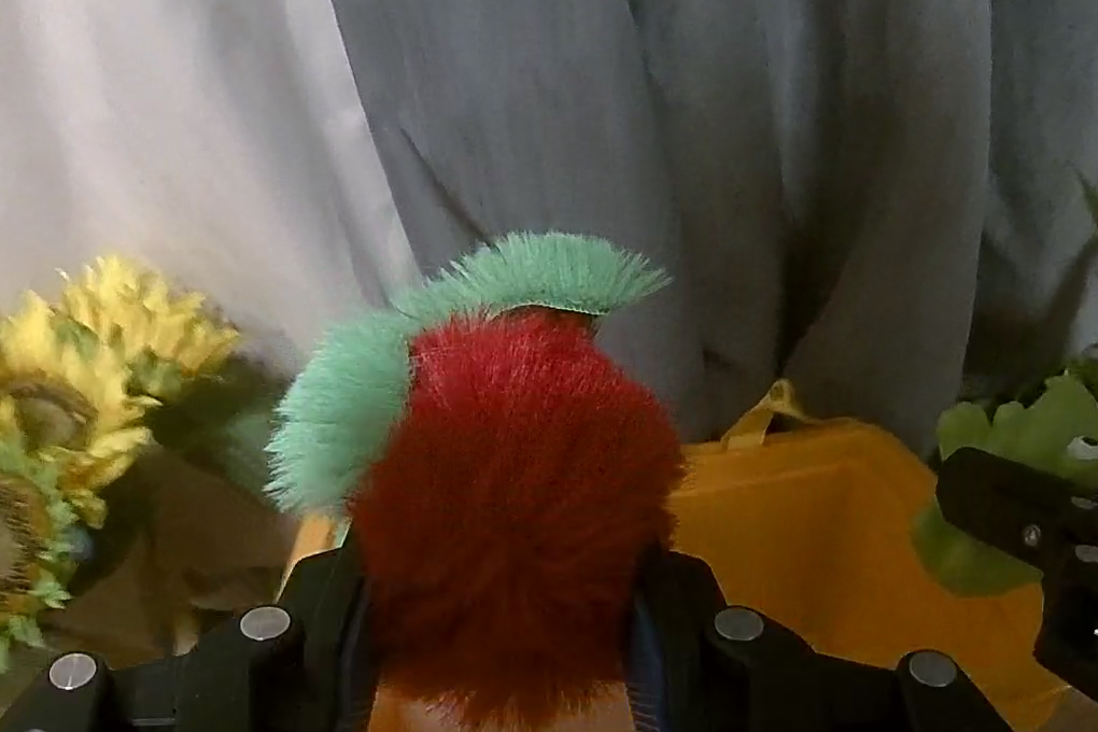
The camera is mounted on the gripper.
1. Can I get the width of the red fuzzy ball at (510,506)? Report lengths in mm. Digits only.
40
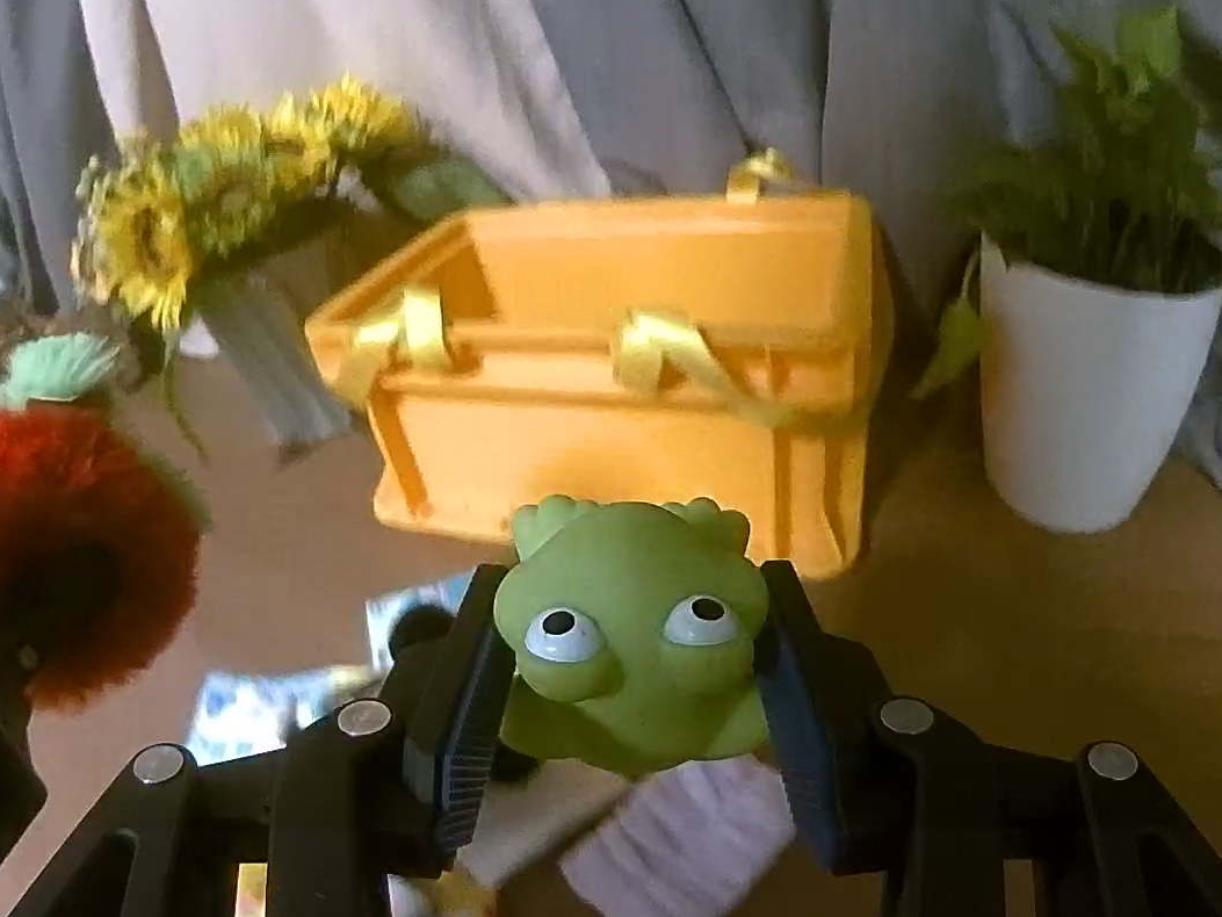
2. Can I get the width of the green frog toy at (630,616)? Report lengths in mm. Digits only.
35
